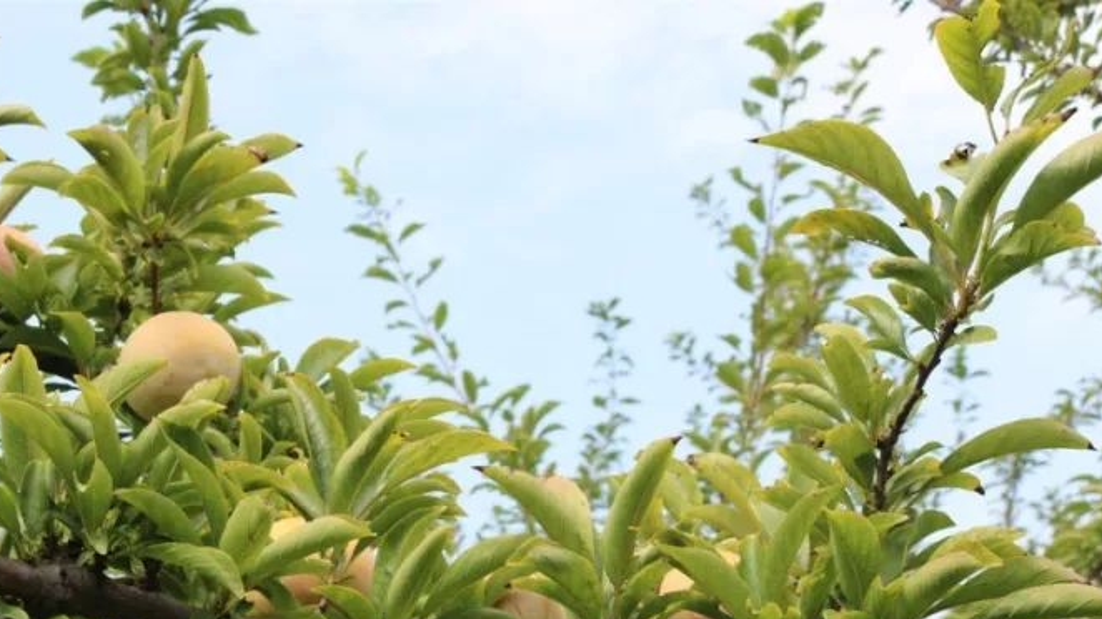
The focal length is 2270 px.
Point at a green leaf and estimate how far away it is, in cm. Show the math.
Position in the image: (854, 158)
Edge pixels: (768, 133), (928, 220)
Apparent size = sqrt((928 - 768)^2 + (220 - 133)^2) = 182 px
True size: about 6.3 cm
Depth = focal length * true size / apparent size = 2270 * 6.3 / 182 = 78.6 cm
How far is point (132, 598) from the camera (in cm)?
77.6
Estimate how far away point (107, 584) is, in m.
0.778
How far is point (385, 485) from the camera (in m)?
0.807
